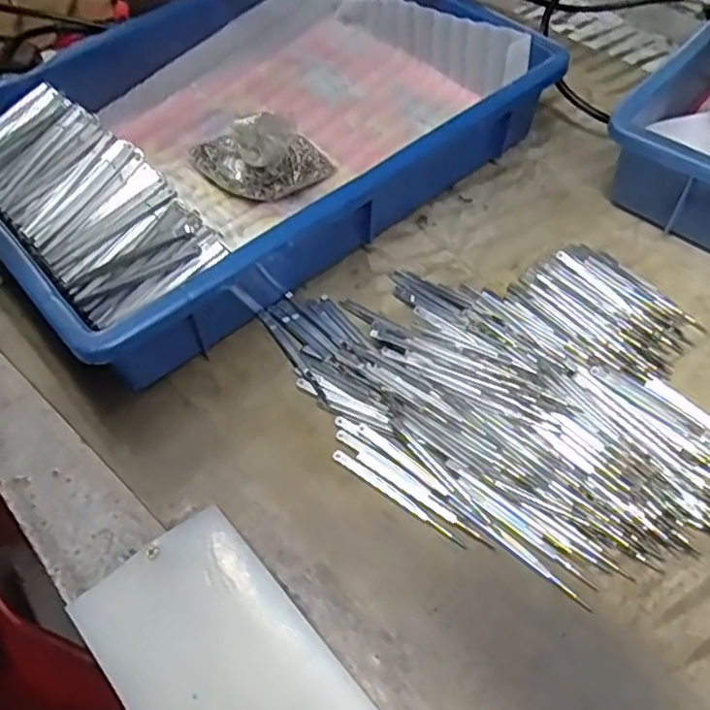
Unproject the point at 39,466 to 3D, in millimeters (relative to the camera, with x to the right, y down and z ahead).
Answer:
(-191, 67, 401)

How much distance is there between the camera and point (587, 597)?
1.173 ft

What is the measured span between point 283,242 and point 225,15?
0.277 m

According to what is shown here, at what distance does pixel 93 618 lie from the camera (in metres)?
0.346

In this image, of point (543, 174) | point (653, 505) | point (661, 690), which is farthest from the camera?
point (543, 174)

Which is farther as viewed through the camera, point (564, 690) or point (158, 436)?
point (158, 436)

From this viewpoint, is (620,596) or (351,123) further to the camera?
(351,123)

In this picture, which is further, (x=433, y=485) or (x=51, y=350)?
(x=51, y=350)

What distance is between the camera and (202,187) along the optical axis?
1.730 feet

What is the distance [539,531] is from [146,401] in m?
0.255

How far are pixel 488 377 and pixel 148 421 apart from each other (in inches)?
8.45

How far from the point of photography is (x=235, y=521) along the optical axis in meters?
0.385

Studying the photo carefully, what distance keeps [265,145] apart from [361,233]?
0.095 m

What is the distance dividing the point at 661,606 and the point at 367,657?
0.160 metres

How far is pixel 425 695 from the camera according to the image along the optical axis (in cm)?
33.1

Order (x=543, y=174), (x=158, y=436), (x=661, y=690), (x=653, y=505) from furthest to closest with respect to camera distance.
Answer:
1. (x=543, y=174)
2. (x=158, y=436)
3. (x=653, y=505)
4. (x=661, y=690)

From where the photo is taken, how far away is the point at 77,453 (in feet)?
1.330

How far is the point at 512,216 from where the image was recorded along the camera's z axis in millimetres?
518

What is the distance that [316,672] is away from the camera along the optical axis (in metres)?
0.335

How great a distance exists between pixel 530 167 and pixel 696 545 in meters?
0.316

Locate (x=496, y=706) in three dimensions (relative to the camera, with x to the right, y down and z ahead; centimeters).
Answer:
(7.0, 17.5, 32.9)

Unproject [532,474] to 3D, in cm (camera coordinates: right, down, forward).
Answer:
(10.1, 6.9, 37.9)

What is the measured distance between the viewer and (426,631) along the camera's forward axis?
1.144 feet
